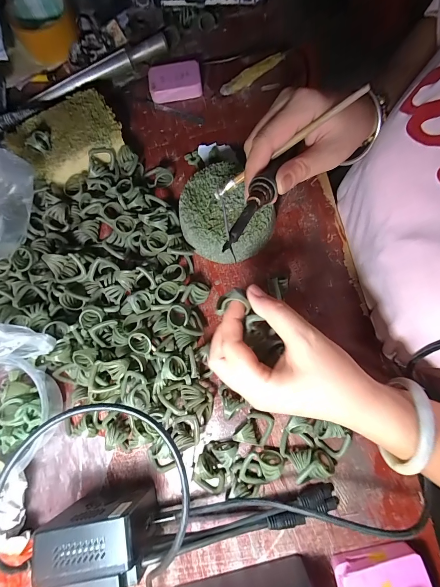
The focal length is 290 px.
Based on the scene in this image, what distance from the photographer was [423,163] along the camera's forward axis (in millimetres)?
206

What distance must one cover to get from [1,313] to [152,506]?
0.253 metres

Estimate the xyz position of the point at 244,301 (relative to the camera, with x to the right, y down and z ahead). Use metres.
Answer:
(0.020, 0.006, 0.230)

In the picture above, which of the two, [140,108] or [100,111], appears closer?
[100,111]

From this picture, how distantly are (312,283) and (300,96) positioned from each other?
0.180 m

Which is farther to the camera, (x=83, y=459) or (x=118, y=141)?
(x=118, y=141)

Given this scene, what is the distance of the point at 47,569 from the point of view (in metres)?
0.212

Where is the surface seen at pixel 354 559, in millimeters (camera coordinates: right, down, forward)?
(118, 234, 251)

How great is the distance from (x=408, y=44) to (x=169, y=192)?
31.1 cm

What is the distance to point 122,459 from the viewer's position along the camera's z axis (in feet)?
0.968

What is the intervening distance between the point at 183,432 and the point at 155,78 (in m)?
0.445

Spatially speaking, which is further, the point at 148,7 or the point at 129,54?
the point at 148,7

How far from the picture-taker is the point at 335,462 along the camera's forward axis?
0.282 metres

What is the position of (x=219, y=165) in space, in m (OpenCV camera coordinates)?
(0.000, -0.144, 0.322)

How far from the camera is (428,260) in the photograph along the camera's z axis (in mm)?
204

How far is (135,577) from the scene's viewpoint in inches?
8.53

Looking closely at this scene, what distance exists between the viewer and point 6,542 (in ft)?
0.807

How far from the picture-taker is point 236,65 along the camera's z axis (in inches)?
16.12

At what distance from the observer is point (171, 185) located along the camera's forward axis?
0.370 meters

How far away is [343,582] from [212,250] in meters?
0.318

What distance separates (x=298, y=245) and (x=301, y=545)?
301mm

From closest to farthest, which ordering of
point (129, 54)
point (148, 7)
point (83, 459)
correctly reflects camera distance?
1. point (83, 459)
2. point (129, 54)
3. point (148, 7)

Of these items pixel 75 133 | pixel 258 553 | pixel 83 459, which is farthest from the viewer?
pixel 75 133
